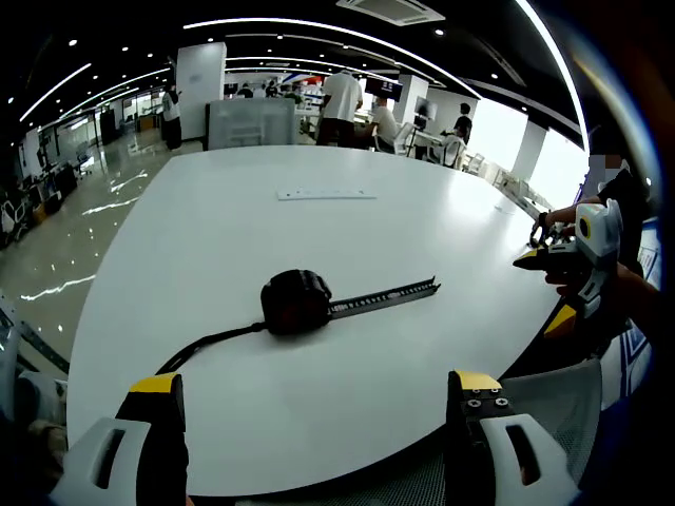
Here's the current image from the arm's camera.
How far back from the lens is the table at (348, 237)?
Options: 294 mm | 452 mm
452 mm
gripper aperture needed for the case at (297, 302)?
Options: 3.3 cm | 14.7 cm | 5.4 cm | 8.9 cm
8.9 cm
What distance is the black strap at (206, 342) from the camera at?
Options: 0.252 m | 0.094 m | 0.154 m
0.252 m
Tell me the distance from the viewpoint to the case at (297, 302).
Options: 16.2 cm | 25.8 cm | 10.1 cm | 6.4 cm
25.8 cm
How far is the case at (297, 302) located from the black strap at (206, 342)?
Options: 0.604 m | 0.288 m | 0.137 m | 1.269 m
0.137 m
